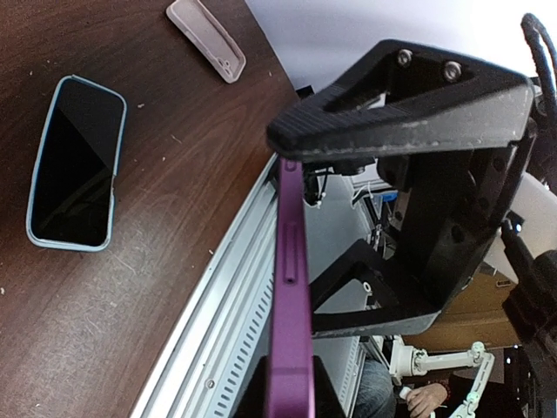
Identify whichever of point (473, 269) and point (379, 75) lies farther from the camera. Point (473, 269).
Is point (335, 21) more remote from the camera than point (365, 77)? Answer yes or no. Yes.
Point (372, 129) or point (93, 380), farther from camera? Point (93, 380).
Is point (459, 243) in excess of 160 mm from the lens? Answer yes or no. No.
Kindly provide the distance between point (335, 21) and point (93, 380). 675 mm.
